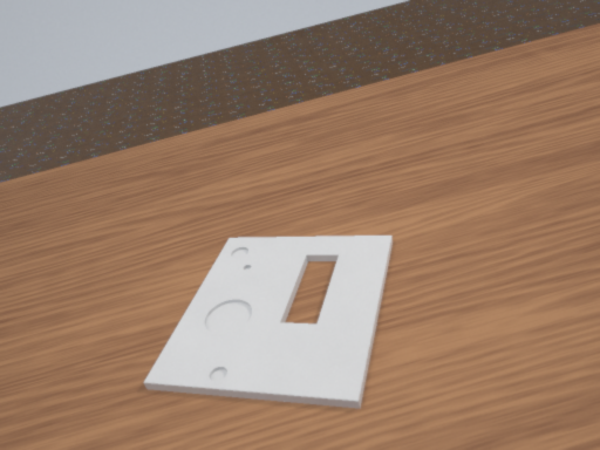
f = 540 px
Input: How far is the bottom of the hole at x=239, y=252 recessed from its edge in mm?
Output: 3 mm
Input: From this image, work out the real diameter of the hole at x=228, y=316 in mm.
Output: 44 mm
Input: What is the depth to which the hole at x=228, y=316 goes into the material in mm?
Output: 4 mm
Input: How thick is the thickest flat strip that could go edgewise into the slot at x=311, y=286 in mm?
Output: 33 mm
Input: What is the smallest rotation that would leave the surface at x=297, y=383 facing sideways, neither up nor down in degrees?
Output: 90°
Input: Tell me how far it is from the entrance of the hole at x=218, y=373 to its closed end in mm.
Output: 4 mm
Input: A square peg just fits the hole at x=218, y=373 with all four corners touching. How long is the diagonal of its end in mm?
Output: 15 mm
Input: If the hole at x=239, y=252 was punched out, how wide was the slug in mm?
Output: 19 mm
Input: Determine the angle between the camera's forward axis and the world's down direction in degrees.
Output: 57°
